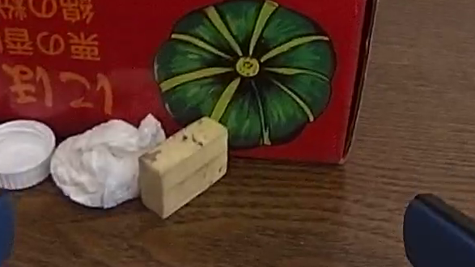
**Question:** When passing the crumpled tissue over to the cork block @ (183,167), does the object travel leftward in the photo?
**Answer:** no

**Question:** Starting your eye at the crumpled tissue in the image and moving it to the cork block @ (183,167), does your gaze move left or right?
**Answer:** right

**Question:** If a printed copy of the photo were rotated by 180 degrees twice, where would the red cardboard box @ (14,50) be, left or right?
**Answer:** left

